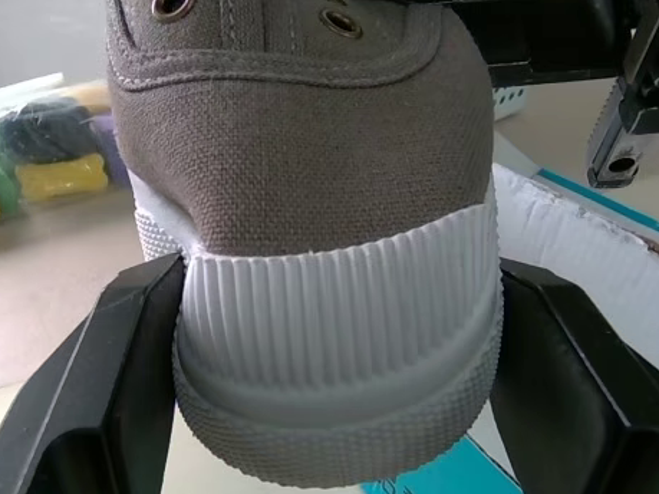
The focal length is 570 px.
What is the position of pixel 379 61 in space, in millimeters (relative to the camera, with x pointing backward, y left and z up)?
(-87, -8, 28)

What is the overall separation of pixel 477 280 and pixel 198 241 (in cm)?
3.9

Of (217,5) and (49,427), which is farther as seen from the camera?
(217,5)

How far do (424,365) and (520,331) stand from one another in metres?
0.019

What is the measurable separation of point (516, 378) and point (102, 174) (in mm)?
401

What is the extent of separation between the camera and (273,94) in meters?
0.079

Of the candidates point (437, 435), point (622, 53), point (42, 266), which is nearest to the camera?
point (437, 435)

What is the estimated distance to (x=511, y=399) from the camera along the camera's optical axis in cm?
8.7

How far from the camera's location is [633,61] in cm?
10.9

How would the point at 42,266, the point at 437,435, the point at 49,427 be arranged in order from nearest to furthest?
the point at 49,427, the point at 437,435, the point at 42,266

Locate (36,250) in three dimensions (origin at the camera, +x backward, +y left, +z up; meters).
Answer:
(-0.385, 0.209, -0.003)

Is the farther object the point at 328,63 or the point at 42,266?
the point at 42,266

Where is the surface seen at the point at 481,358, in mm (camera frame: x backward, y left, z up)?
(-82, -21, -16)

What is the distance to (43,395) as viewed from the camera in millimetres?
63

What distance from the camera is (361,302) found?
0.236 feet

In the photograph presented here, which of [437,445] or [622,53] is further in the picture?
[622,53]

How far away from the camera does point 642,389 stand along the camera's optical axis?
67mm

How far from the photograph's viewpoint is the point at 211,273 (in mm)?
73

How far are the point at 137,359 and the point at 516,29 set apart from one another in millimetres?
105

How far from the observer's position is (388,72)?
0.086 meters

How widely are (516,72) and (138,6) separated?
0.079m

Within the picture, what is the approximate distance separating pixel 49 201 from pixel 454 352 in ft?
1.365

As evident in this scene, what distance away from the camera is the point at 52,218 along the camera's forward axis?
0.417 m
